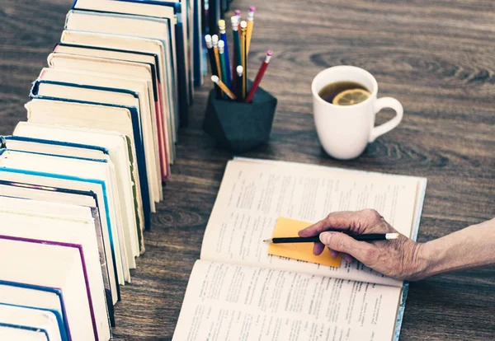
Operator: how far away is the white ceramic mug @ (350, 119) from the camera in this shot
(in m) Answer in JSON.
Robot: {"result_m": 1.385}
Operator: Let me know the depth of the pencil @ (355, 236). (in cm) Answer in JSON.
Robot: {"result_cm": 129.4}
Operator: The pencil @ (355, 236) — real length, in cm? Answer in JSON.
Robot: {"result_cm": 15.3}
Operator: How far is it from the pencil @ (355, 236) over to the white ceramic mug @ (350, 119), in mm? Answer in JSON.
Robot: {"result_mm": 169}
